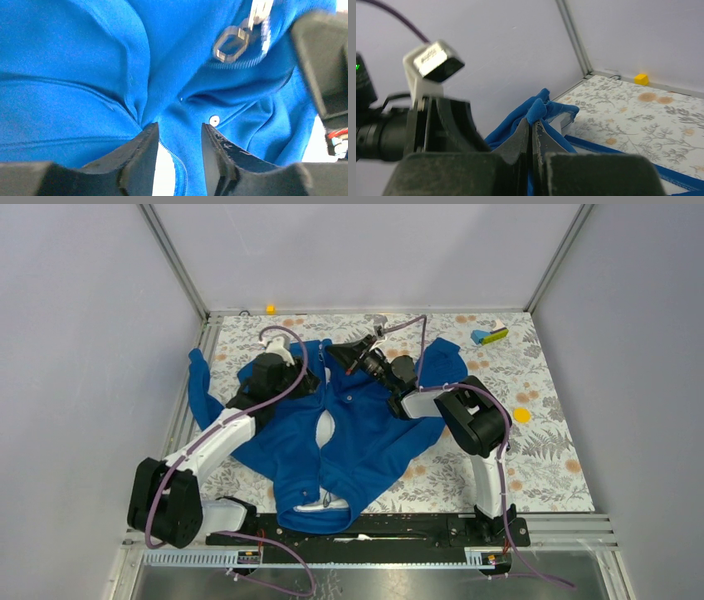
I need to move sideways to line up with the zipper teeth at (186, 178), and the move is 0.6 centimetres to the right.
